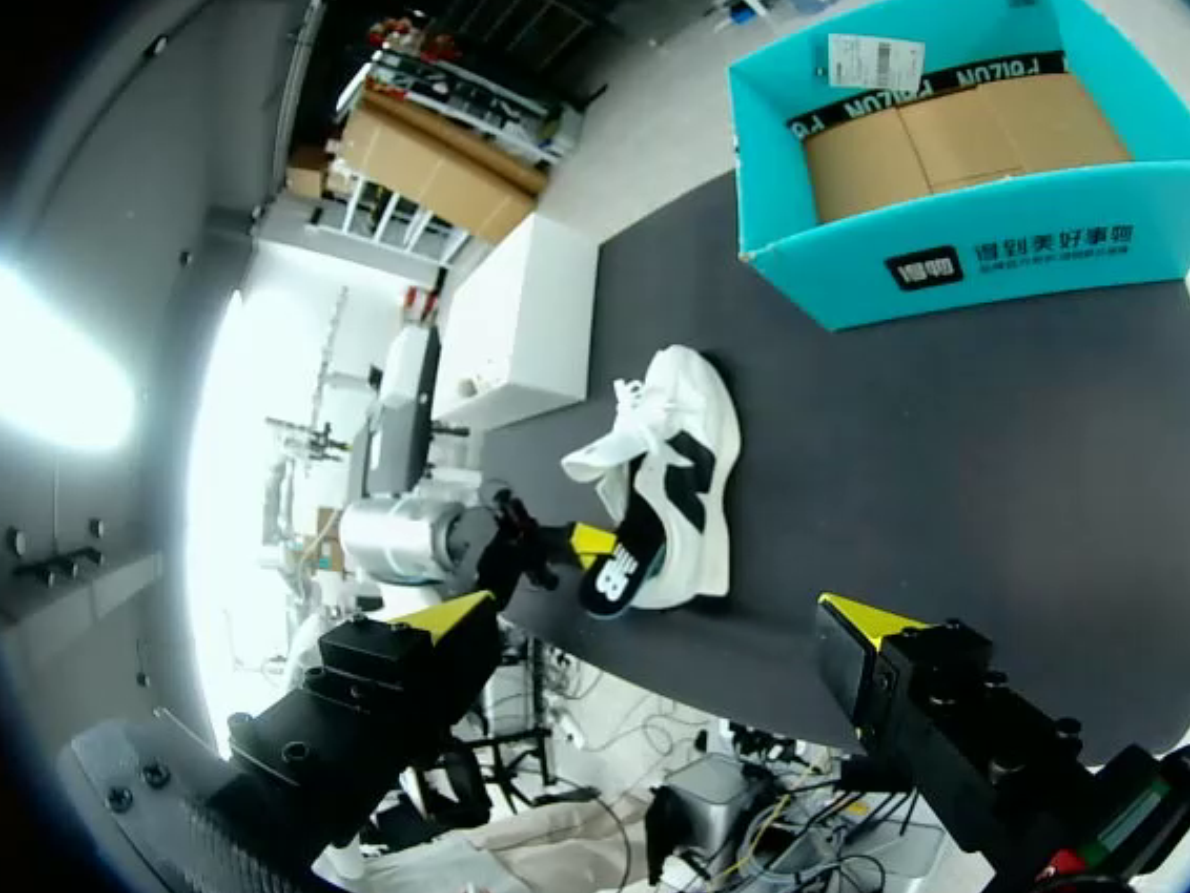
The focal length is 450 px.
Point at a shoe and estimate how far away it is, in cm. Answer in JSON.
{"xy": [659, 469], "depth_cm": 42.9}
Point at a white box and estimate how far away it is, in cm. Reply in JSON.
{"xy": [518, 318], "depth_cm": 61.5}
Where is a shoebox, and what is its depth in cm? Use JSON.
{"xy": [961, 143], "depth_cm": 30.5}
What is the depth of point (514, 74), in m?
2.517
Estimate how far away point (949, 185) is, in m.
0.321
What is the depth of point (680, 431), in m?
0.459
